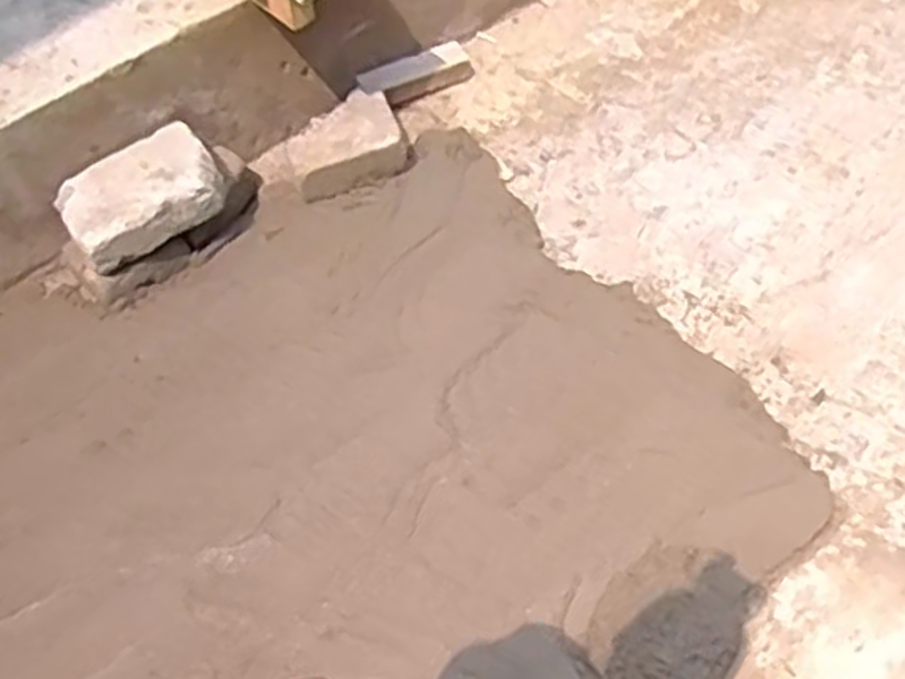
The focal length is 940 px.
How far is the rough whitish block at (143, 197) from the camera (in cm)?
181.3
